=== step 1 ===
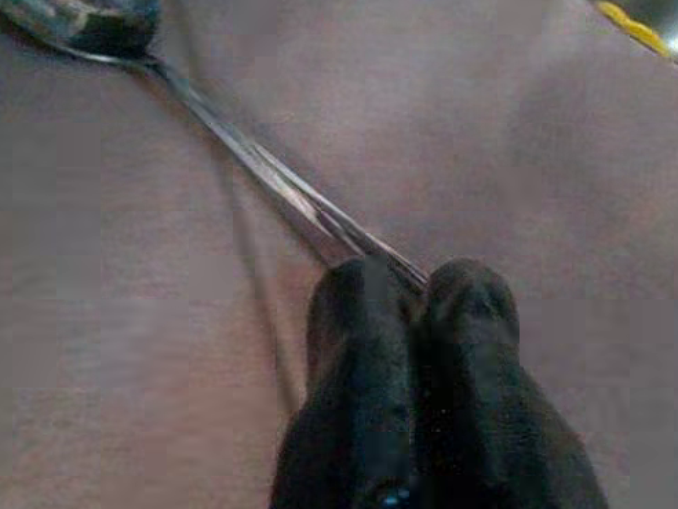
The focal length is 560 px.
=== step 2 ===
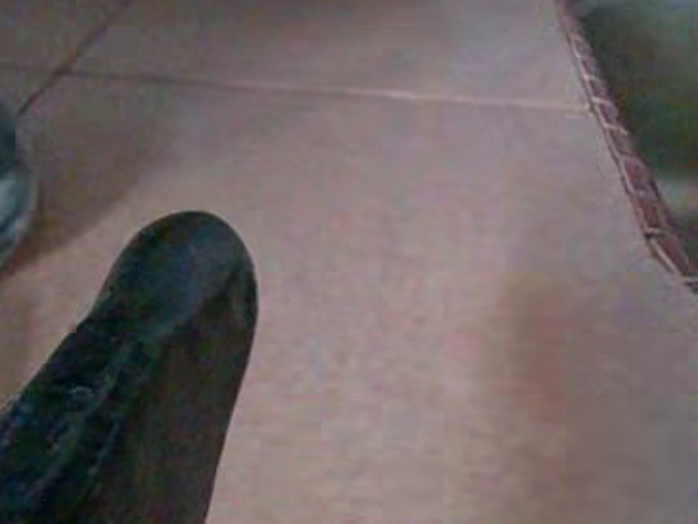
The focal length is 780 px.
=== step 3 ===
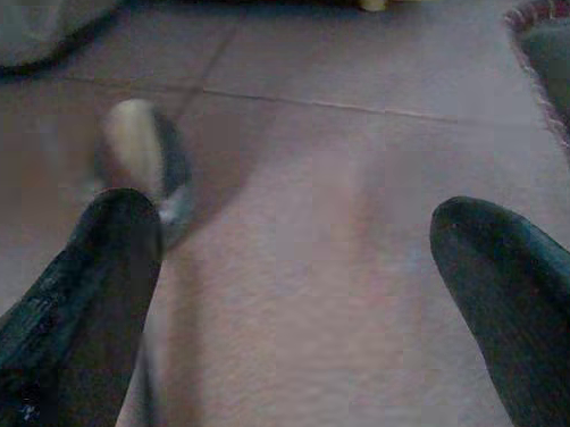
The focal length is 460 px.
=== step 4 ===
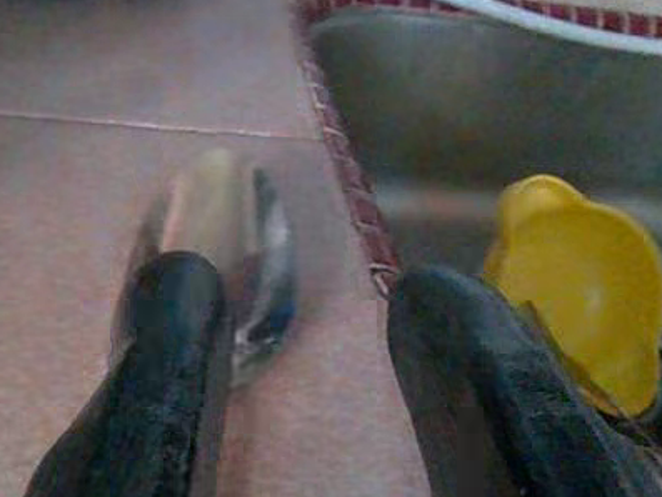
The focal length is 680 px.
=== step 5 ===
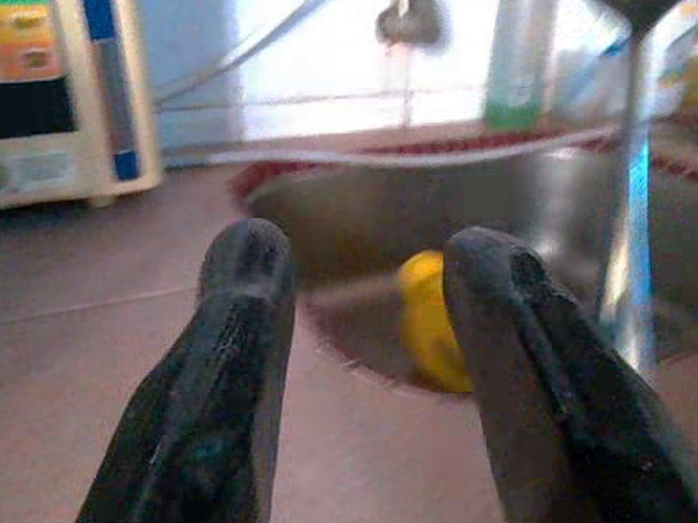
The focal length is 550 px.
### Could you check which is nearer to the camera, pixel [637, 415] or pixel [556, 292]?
pixel [637, 415]

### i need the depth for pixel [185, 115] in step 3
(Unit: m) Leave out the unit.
0.223

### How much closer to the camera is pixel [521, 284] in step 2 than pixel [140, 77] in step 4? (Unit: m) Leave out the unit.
0.077

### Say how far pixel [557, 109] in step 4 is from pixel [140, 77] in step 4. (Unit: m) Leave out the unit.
0.310

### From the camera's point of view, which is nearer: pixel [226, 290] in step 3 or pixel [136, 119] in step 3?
pixel [226, 290] in step 3

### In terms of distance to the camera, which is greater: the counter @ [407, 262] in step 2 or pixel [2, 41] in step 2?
pixel [2, 41] in step 2

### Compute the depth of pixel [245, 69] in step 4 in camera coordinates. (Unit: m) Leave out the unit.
0.285

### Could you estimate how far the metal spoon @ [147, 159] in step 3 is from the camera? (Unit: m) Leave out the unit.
0.171

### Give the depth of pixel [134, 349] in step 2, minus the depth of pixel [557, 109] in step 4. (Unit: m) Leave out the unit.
-0.395

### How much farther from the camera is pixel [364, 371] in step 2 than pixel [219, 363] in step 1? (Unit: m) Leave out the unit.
0.060

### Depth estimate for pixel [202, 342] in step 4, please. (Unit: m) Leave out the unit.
0.078

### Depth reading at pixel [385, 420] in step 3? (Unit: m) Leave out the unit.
0.120

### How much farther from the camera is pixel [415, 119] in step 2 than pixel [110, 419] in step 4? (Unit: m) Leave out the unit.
0.184

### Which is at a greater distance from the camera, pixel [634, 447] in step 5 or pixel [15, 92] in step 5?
pixel [15, 92] in step 5

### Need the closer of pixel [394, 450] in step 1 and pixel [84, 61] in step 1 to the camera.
pixel [394, 450] in step 1

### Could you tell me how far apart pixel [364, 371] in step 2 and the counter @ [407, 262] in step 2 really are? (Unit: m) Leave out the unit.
0.037

